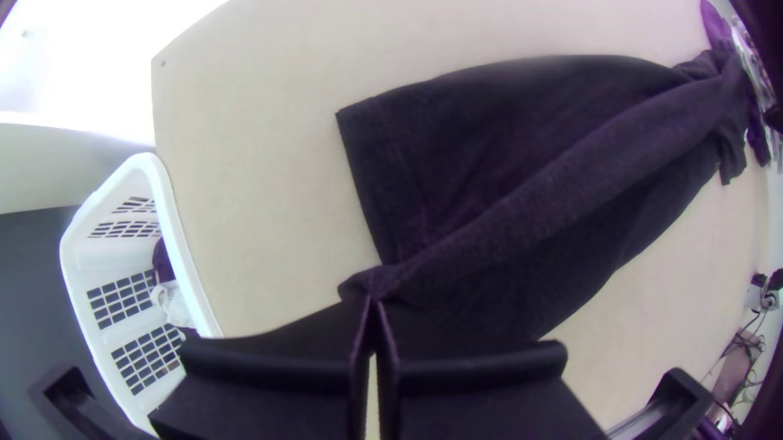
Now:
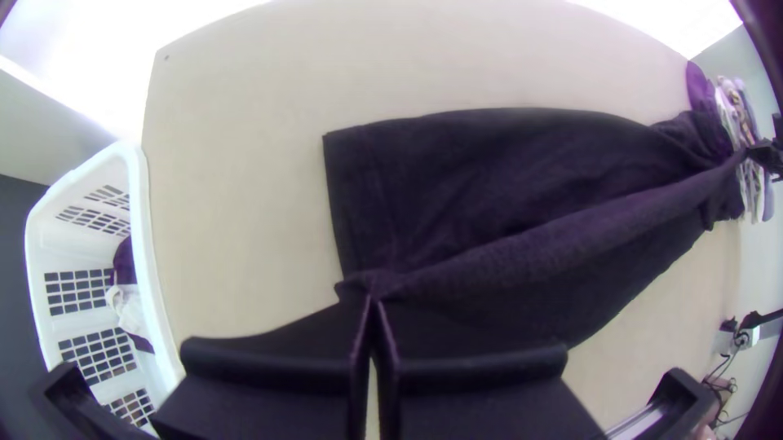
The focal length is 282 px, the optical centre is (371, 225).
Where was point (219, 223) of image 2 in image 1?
[248, 216]
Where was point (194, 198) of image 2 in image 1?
[219, 195]
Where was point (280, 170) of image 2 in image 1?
[299, 155]
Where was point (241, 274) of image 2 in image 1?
[276, 262]
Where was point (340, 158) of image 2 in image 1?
[357, 134]
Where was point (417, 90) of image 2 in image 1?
[427, 50]
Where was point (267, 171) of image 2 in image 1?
[287, 157]
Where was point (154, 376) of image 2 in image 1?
hidden
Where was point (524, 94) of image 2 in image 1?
[541, 43]
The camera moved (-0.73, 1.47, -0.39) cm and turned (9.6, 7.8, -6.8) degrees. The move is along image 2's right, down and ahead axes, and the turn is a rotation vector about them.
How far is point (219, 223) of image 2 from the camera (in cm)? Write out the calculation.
In image 1: (248, 216)
Lens distortion: too large to triangulate
Estimated depth ≈ 19.9 cm
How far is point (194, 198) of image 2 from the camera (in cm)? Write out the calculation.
In image 1: (219, 195)
Lens distortion: too large to triangulate
Estimated depth ≈ 20.0 cm
